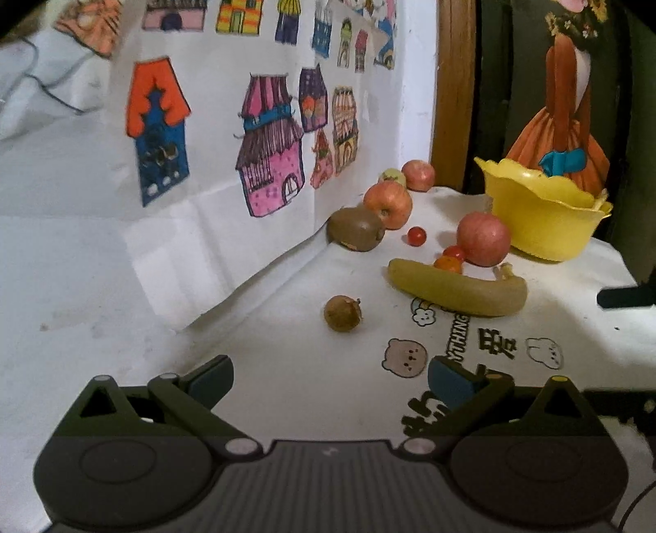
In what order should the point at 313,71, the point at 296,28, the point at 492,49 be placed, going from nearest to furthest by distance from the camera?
the point at 296,28 → the point at 313,71 → the point at 492,49

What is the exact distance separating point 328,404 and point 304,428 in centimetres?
2.3

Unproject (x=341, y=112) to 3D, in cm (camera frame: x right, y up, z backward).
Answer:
(1.3, 19.5, -30.3)

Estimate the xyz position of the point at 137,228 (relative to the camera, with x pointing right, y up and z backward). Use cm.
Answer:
(-10.4, 3.1, -13.9)

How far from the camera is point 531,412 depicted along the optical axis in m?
0.067

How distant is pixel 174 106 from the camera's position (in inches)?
5.16

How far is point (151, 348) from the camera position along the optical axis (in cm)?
16.4

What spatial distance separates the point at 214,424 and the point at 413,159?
65.0 centimetres

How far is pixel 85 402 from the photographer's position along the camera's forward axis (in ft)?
0.222

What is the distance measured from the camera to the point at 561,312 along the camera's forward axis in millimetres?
261

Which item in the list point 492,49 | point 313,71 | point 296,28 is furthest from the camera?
point 492,49

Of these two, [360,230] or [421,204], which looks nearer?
[360,230]

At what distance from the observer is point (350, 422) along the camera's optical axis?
0.566ft

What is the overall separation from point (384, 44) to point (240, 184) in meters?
0.378

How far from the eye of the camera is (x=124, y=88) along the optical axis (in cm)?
9.9

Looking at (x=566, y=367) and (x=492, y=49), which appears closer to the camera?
(x=566, y=367)

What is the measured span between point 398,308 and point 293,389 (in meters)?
0.123

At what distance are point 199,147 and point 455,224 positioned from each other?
390mm

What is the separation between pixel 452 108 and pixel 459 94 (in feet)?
0.116

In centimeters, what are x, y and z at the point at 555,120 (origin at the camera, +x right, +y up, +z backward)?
(70.7, 51.9, -65.2)

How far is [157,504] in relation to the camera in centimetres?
3.5

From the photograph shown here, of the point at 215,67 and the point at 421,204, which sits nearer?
the point at 215,67

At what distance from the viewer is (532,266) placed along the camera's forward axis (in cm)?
33.8
